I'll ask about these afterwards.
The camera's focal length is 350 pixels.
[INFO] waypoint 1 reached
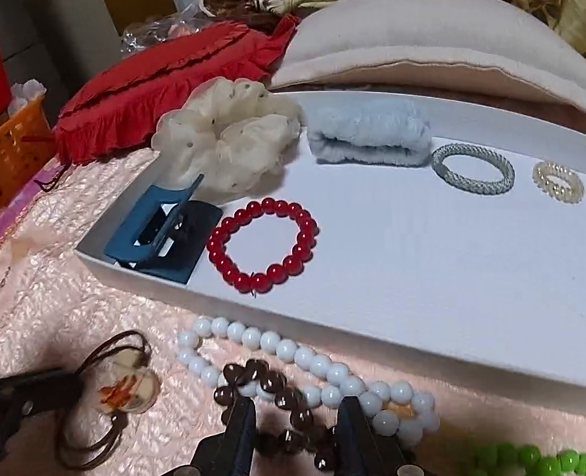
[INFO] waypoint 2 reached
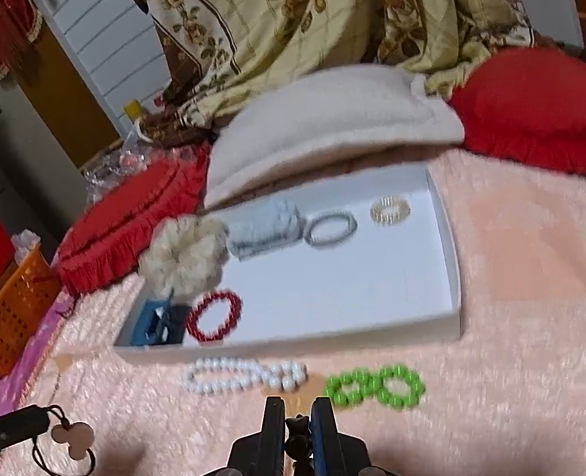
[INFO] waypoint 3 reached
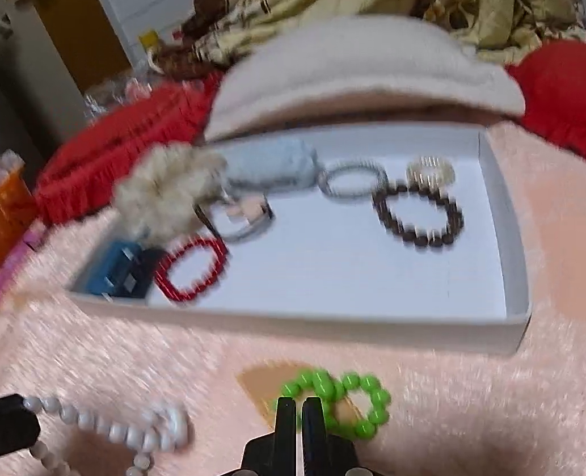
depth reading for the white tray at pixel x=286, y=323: 7 inches
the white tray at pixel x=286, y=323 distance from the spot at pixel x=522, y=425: 5 inches
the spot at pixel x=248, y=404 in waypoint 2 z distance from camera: 10 inches
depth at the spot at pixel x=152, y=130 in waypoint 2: 40 inches
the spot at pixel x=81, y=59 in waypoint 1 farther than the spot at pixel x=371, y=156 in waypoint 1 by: 43 inches
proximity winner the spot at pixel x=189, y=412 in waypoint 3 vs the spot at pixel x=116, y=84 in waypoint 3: the spot at pixel x=189, y=412 in waypoint 3
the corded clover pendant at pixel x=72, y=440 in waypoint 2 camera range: 7 inches
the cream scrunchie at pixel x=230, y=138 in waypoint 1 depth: 9 inches
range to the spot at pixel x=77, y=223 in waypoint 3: 18 inches
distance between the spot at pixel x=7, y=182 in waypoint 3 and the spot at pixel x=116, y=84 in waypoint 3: 21 inches
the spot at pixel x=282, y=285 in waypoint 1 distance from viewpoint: 7 inches
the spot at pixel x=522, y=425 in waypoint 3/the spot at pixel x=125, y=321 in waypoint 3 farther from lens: the spot at pixel x=125, y=321 in waypoint 3
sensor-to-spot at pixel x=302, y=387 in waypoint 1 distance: 5 inches
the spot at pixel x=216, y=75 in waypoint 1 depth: 14 inches
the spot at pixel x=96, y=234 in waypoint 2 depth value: 20 inches
